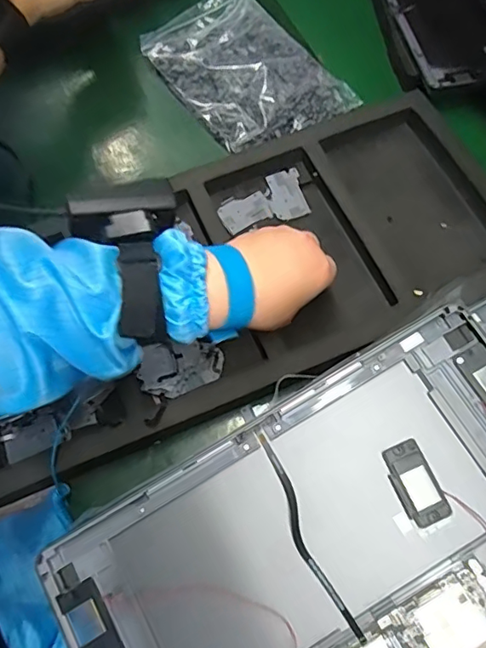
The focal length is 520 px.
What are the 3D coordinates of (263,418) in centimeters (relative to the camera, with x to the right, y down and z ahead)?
(1.1, 5.0, 27.2)

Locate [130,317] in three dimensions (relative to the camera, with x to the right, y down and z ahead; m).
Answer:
(-0.067, -0.004, 0.311)

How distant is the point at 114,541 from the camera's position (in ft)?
0.863

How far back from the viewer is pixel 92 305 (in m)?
0.303

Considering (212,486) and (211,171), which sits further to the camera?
(211,171)

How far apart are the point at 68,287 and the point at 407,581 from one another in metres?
0.233

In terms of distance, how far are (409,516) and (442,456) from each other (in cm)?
3.4

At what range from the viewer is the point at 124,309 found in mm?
310

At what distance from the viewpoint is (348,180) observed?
1.603ft

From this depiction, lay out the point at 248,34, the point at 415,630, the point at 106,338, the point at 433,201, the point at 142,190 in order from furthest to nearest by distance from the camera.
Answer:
the point at 248,34, the point at 433,201, the point at 142,190, the point at 106,338, the point at 415,630

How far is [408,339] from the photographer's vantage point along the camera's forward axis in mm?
281

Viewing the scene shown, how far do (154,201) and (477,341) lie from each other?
8.42 inches

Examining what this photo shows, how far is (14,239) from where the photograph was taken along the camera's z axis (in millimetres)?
308

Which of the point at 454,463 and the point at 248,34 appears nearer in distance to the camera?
the point at 454,463

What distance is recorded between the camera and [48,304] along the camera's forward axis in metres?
0.297

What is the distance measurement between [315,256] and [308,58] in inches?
11.80

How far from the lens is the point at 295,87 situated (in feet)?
1.753

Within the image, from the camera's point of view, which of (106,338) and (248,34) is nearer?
(106,338)

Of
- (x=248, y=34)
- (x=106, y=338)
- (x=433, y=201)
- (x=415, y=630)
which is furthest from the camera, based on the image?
(x=248, y=34)

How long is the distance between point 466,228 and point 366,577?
1.070 feet

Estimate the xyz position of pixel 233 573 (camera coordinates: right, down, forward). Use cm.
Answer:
(-0.5, 12.4, 25.7)

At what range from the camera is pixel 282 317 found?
1.201 feet

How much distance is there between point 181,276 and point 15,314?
0.309ft
